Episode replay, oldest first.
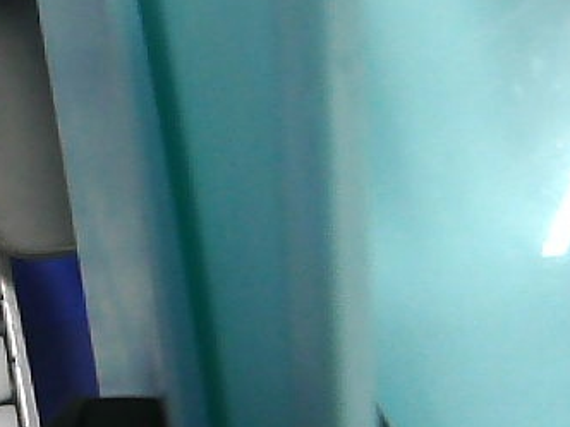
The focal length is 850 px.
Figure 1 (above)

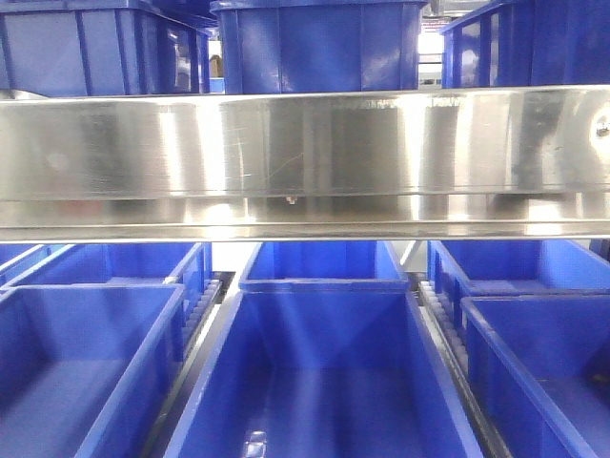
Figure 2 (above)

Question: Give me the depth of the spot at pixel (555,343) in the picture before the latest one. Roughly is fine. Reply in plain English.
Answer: Somewhere near 224 mm.

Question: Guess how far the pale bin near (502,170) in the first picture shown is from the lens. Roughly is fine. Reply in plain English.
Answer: 223 mm from the camera.

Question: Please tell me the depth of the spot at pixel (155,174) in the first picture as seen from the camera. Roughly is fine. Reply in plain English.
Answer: That's 87 mm.

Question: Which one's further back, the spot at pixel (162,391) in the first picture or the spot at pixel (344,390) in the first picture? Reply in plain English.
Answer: The spot at pixel (162,391) in the first picture is farther.

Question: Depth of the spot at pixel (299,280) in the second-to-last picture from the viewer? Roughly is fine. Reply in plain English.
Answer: Close to 68 mm.

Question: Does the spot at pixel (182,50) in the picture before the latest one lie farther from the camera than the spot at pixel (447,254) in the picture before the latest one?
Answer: No.

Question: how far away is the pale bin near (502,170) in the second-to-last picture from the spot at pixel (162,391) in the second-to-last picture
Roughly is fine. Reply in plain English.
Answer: 154 mm

